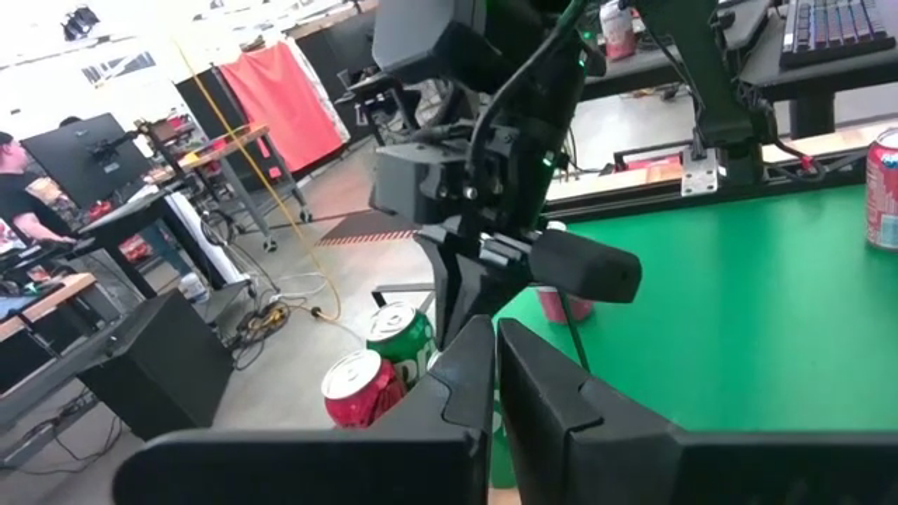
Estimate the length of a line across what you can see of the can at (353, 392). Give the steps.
True span ~ 6.3 cm
Edge pixels: (328, 414), (389, 363)
Span in pixels = sqrt((389 - 328)**2 + (414 - 363)**2) = 80 px
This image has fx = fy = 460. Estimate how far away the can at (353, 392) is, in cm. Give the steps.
Depth = focal length * true span / span in pixels = 460 * 6.3 / 80 = 36.2 cm
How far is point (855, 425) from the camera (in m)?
0.356
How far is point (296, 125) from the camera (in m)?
5.437
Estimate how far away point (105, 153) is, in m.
2.749
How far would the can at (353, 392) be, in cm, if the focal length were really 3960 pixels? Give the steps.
Depth = focal length * true span / span in pixels = 3960 * 6.3 / 80 = 311.9 cm
